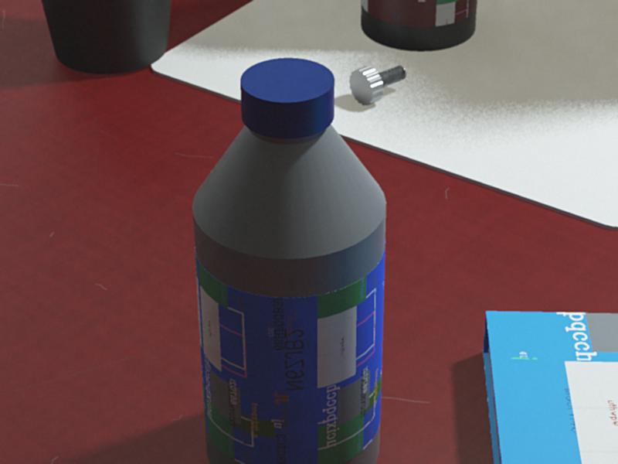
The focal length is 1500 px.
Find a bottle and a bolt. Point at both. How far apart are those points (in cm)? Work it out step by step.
Bottle: at (290, 281), depth ≈ 48.0 cm
Bolt: at (373, 83), depth ≈ 76.2 cm
Gap across the image ≈ 9.9 cm
Depth gap = 76.2 − 48.0 = 28.2 cm
Distance = √(gap across the image² + depth gap²) = √(9.9² + 28.2²) = 29.9 cm
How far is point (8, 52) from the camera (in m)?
0.829
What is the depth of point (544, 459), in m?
0.523
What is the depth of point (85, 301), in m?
0.637
